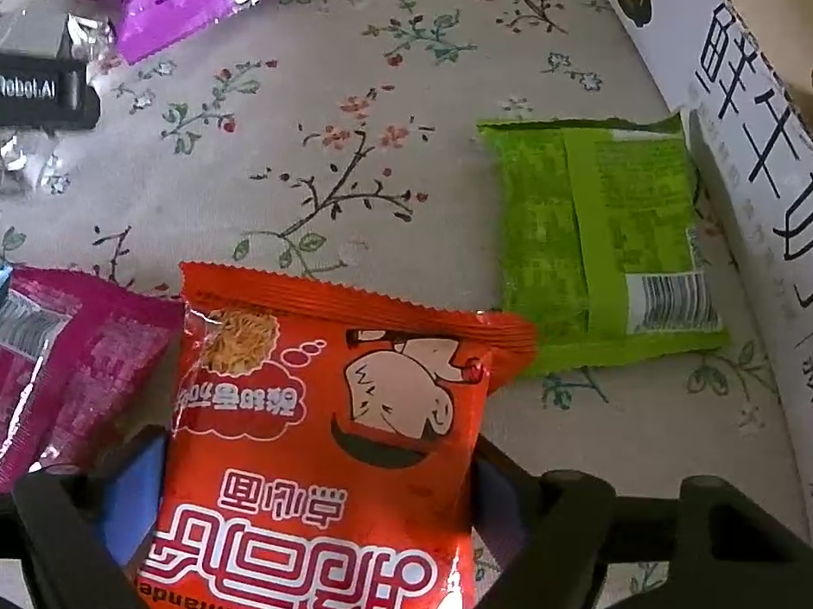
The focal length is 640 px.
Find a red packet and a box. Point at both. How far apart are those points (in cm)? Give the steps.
Red packet: pixel (332, 446), depth ≈ 12.2 cm
Box: pixel (755, 187), depth ≈ 14.8 cm
Gap across the image ≈ 13.5 cm
Depth gap = 14.8 − 12.2 = 2.6 cm
Total distance = √(gap across the image² + depth gap²) = √(13.5² + 2.6²) = 13.7 cm
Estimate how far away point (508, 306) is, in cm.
16.9
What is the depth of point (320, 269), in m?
0.19
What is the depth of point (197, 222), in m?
0.21
